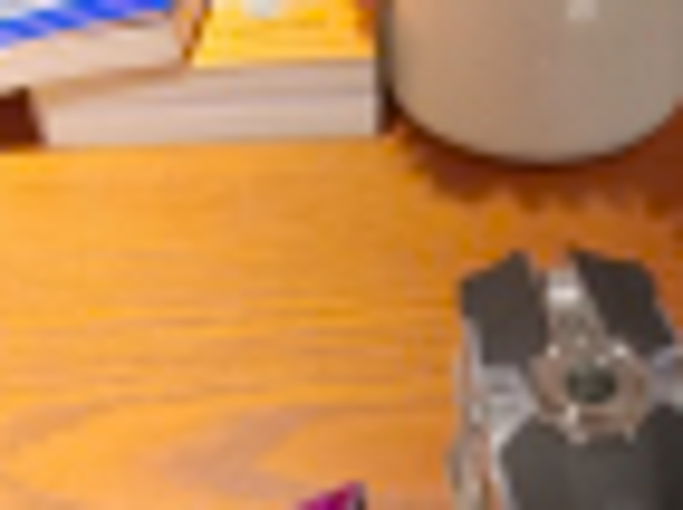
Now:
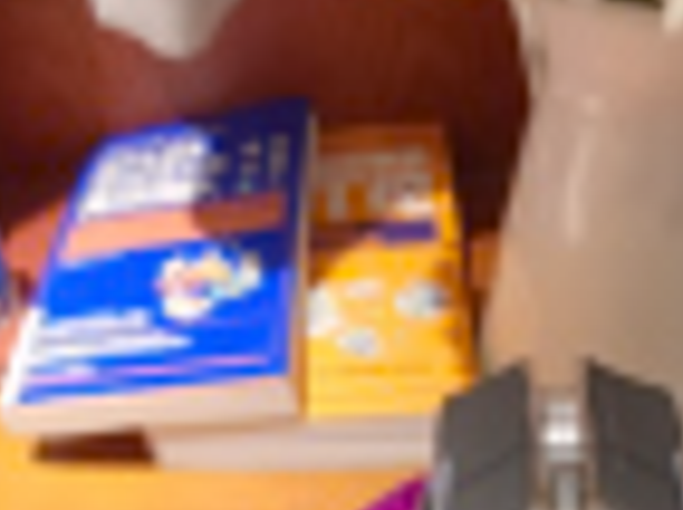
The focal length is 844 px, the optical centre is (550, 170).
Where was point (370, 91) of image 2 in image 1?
out of view
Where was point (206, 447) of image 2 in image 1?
[91, 112]
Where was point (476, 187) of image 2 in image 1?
out of view
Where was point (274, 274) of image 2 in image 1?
out of view
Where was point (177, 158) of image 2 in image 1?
out of view
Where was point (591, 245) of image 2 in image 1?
out of view
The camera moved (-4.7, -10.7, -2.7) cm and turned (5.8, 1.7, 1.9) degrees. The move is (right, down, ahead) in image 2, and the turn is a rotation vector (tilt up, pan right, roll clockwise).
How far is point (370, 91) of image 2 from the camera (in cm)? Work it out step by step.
In image 1: out of view, so can't triangulate
Estimated depth ≈ 49.2 cm
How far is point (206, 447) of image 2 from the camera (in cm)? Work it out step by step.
In image 1: (91, 112)
Lens distortion: too large to triangulate
Estimated depth ≈ 33.6 cm
